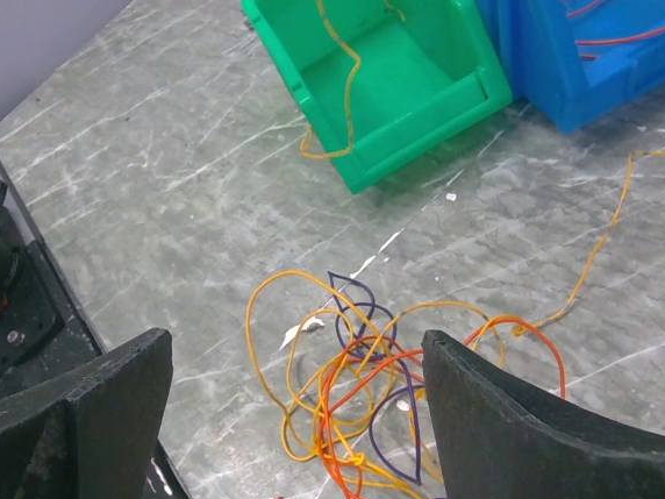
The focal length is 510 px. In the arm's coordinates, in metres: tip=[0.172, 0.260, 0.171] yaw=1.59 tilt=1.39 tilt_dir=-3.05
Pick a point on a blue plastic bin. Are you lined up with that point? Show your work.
Blue plastic bin: pixel (577, 86)
Going straight down, the gripper lands at: (408, 442)
Gap right in the picture: about 0.122 m
Gap up in the picture: about 0.169 m
Picture right, in the arm's axes = (cos(yaw), sin(yaw)) = (cos(1.59), sin(1.59)) = (-0.019, 1.000)
Picture up, in the arm's axes = (-sin(yaw), cos(yaw)) = (-1.000, -0.019)
Move = gap right * picture right + gap up * picture up = 0.122 * (-0.019, 1.000) + 0.169 * (-1.000, -0.019) = (-0.171, 0.119) m
Goal = tip + move = (0.172, 0.260) + (-0.171, 0.119) = (0.001, 0.379) m
Distance to move = sqrt((-0.171)^2 + 0.119^2) = 0.208 m
Lined up (within 0.02 m)? 0.208 >= 0.02, so no
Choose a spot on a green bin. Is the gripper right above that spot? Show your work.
Green bin: pixel (398, 128)
Going straight down, the gripper lands at: (408, 442)
Gap right in the picture: about 0.021 m
Gap up in the picture: about 0.185 m
Picture right, in the arm's axes = (cos(yaw), sin(yaw)) = (cos(1.59), sin(1.59)) = (-0.019, 1.000)
Picture up, in the arm's axes = (-sin(yaw), cos(yaw)) = (-1.000, -0.019)
Move = gap right * picture right + gap up * picture up = 0.021 * (-0.019, 1.000) + 0.185 * (-1.000, -0.019) = (-0.185, 0.017) m
Goal = tip + move = (0.172, 0.260) + (-0.185, 0.017) = (-0.013, 0.277) m
Distance to move = sqrt((-0.185)^2 + 0.017^2) = 0.186 m
Lined up (within 0.02 m)? 0.186 >= 0.02, so no
